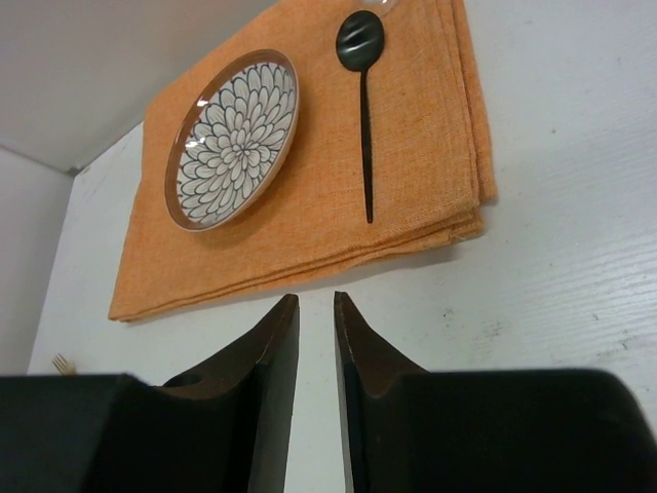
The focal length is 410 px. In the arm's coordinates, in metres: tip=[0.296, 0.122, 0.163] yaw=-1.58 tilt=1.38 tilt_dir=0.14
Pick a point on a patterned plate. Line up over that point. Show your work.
Patterned plate: pixel (233, 139)
Spot straight below the gripper: (461, 358)
Error right in the picture ≈ -0.210 m
Error up in the picture ≈ 0.264 m
Picture right, in the arm's axes = (cos(yaw), sin(yaw)) = (cos(-1.58), sin(-1.58)) = (-0.009, -1.000)
Picture up, in the arm's axes = (-sin(yaw), cos(yaw)) = (1.000, -0.009)
Move = error right · picture right + error up · picture up = -0.210 · (-0.009, -1.000) + 0.264 · (1.000, -0.009) = (0.266, 0.208) m
New position = tip + move = (0.296, 0.122) + (0.266, 0.208) = (0.562, 0.330) m
Distance to move = √(0.266² + 0.208²) = 0.338 m
Lined up to begin with (within 0.02 m)? 0.338 ≥ 0.02, so no
